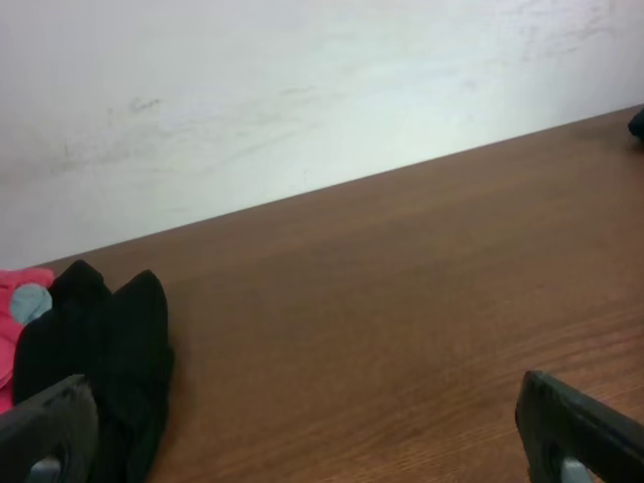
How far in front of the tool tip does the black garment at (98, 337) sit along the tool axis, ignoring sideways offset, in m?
0.209 m
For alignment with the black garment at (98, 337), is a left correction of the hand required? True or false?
true
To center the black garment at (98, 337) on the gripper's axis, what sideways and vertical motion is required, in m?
left 0.169 m, then down 0.150 m
